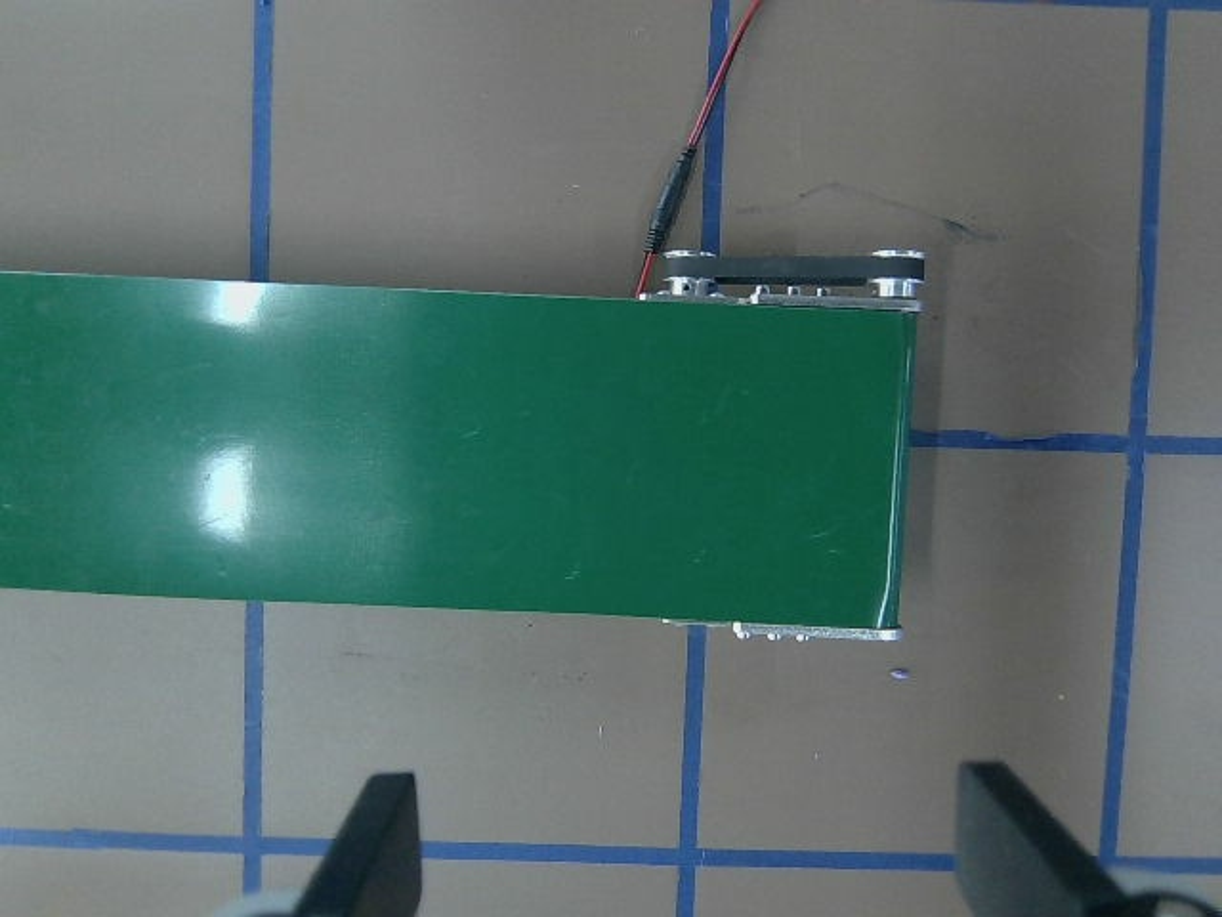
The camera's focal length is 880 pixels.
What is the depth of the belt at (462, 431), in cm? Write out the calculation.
Actual size ≈ 14.8 cm
Opposite edges: (462, 293), (462, 608)
Apparent size = 608 - 293 = 315 px
Distance = focal length · actual size / apparent size = 880 · 14.8 / 315 = 41.3 cm
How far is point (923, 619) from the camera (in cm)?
49.0
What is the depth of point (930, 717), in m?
0.493
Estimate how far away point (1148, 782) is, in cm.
49.7
